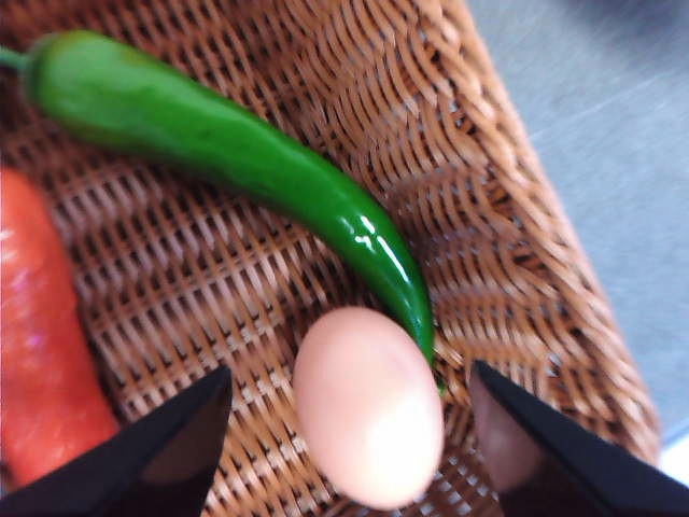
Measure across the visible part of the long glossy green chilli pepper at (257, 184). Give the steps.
Actual span ≈ 13.6 cm
Edge pixels: (36, 42), (427, 294)
Apparent span = √((427 − 36)² + (294 − 42)²) = 465 px
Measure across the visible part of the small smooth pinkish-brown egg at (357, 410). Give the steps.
Actual span ≈ 4.4 cm
Edge pixels: (298, 418), (441, 399)
Apparent span = √((441 − 298)² + (418 − 399)²) = 144 px
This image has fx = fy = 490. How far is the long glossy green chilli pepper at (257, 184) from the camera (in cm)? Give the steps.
Depth = focal length × actual span / apparent span = 490 × 13.6 / 465 = 14.3 cm
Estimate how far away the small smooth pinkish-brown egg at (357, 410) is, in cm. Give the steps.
Depth = focal length × actual span / apparent span = 490 × 4.4 / 144 = 15.0 cm
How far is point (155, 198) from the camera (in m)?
0.165
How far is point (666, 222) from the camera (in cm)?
21.6
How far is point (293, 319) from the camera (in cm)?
17.5
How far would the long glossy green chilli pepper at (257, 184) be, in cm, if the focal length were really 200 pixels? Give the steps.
Depth = focal length × actual span / apparent span = 200 × 13.6 / 465 = 5.8 cm
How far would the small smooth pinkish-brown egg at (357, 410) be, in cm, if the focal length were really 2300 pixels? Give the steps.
Depth = focal length × actual span / apparent span = 2300 × 4.4 / 144 = 70.3 cm
